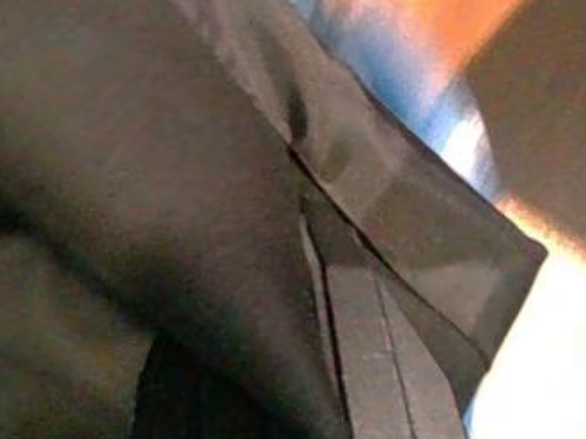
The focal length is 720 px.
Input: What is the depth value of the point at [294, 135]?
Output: 126 millimetres
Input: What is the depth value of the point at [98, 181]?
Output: 76 millimetres
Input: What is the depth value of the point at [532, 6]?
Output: 899 millimetres
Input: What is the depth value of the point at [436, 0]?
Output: 897 millimetres
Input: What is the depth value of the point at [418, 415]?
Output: 76 millimetres
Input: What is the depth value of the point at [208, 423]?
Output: 71 millimetres
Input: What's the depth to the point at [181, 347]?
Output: 74 millimetres
